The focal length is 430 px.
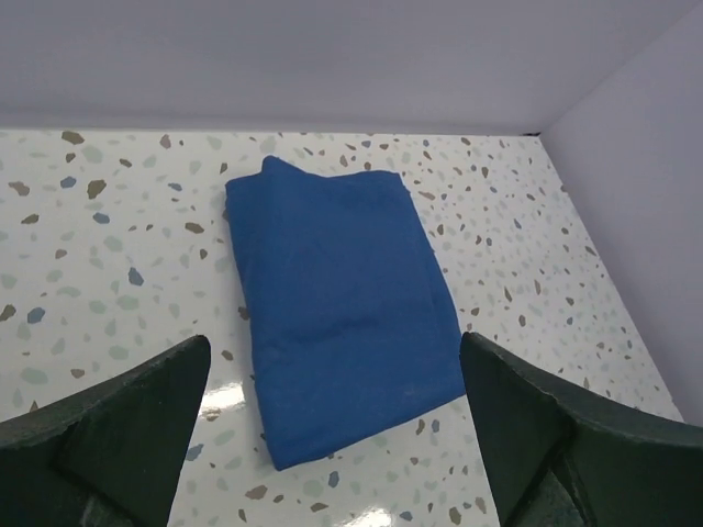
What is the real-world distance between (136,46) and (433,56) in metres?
0.365

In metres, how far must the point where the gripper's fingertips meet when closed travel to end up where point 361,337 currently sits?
0.320

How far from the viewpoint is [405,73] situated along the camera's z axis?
0.592 meters

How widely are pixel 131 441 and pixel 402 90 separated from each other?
0.621 m

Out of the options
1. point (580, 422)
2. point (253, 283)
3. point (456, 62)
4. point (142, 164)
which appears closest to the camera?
point (580, 422)

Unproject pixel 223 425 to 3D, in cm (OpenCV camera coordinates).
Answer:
(-13.2, 15.4, 41.5)

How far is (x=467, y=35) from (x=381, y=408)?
1.585 feet

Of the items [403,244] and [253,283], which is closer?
[253,283]

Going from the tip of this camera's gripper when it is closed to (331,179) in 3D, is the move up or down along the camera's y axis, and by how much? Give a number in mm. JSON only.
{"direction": "up", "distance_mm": 131}

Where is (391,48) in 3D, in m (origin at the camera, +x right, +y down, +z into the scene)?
(0.042, -0.277, 0.539)

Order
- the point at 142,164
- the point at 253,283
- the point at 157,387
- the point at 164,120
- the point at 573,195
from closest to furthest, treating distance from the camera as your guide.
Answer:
1. the point at 157,387
2. the point at 253,283
3. the point at 142,164
4. the point at 164,120
5. the point at 573,195

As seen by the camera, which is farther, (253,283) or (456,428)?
(456,428)

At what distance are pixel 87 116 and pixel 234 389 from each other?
0.345m

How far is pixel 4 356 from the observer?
362 millimetres

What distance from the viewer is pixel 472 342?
132 mm

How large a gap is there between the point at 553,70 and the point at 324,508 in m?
0.730

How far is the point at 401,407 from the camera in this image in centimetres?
45.0

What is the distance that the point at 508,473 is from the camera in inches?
4.06

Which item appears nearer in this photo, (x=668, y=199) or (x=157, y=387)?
(x=157, y=387)

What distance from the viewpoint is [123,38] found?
0.407 metres

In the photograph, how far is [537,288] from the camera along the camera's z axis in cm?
70.1

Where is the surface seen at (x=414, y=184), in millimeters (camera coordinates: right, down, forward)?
(87, -128, 668)

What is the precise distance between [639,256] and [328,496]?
709 mm

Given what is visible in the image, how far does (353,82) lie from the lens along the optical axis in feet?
1.886

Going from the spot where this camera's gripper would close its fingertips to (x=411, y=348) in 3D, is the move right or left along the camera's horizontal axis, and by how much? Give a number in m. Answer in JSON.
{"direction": "right", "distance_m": 0.067}

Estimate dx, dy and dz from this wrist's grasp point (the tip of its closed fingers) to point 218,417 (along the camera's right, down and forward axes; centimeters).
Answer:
(-12.9, 12.2, 26.6)

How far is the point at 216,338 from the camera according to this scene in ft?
1.457
